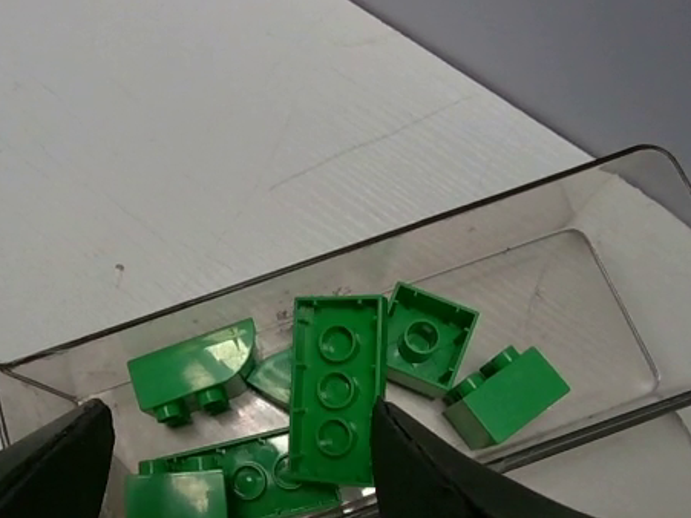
How far is it, along the gripper's heading, from the fingertips to the green lego located at (515, 386) in cm? 3.6
How much left-right adjustment before the fingers are lined up with the green lego located at (515, 386) in cm? right by 9.0
